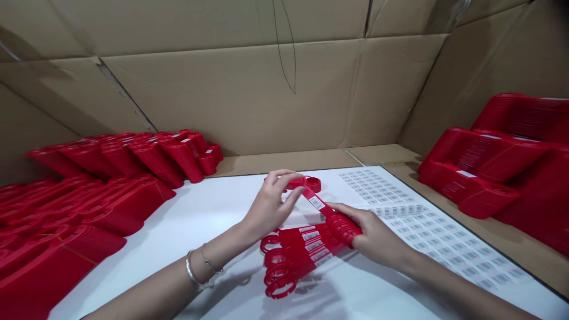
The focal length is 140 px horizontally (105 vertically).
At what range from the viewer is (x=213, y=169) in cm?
49.6

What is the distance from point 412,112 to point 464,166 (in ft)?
1.123

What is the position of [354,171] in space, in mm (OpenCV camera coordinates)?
(205, 55, 454)

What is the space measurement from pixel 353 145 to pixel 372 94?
10.10 inches

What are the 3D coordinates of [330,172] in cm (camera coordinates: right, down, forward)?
(13.1, 5.8, 45.7)

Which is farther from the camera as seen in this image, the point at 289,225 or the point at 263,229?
the point at 289,225

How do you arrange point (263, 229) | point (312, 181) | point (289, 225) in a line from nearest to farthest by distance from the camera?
point (263, 229) < point (289, 225) < point (312, 181)

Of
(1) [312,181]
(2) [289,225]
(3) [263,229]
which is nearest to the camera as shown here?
(3) [263,229]

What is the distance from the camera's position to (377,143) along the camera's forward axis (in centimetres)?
63.4

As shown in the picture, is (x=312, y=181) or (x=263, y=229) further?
(x=312, y=181)

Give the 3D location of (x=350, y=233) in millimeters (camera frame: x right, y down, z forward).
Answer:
(80, 132, 189)

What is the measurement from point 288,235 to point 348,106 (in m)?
0.542

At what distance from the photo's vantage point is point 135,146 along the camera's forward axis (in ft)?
1.222

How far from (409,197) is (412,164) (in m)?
0.195

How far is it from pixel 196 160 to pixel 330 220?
435 millimetres

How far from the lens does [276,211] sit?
202 mm

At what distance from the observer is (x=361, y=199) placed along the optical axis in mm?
344

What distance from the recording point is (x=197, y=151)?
1.558ft

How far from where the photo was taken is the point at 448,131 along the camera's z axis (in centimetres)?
34.4

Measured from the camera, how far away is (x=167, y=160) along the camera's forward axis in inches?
16.00

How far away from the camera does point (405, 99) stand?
0.513m

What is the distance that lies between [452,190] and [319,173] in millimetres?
302
